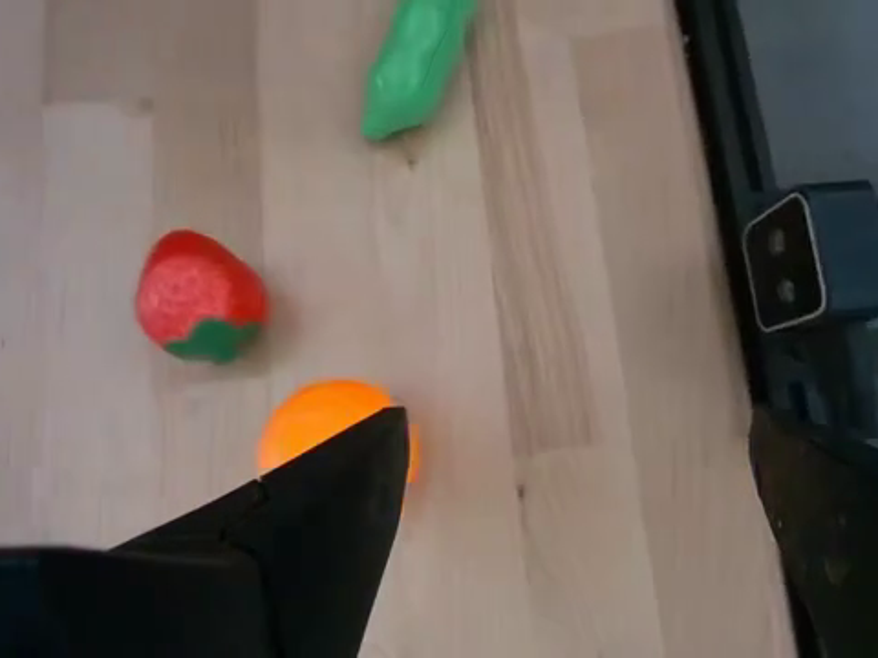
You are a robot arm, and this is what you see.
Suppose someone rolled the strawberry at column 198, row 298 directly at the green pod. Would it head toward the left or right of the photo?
Right

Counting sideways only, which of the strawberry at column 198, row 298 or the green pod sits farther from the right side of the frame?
The strawberry

